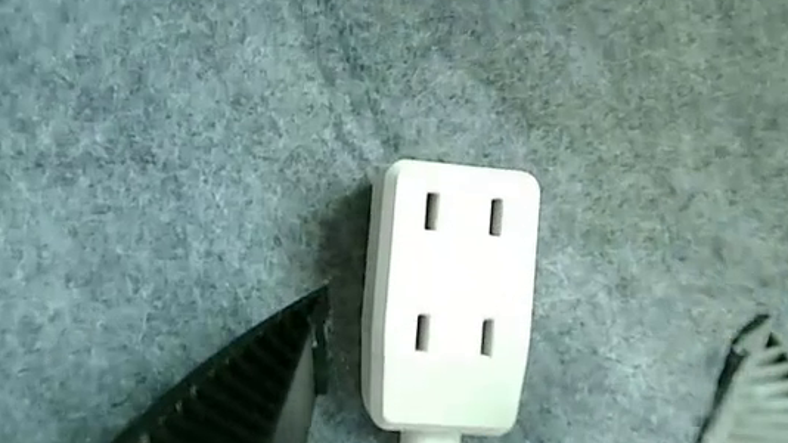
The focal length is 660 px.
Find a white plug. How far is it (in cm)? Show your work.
Position in the image: (453, 228)
Edges: (363, 308), (530, 321)
Apparent size = sqrt((530 - 363)^2 + (321 - 308)^2) = 168 px
Actual size: about 3.1 cm
Distance from the camera = focal length * actual size / apparent size = 660 * 3.1 / 168 = 12.2 cm
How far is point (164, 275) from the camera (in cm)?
13.6
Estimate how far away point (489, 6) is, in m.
0.152
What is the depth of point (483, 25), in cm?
15.1
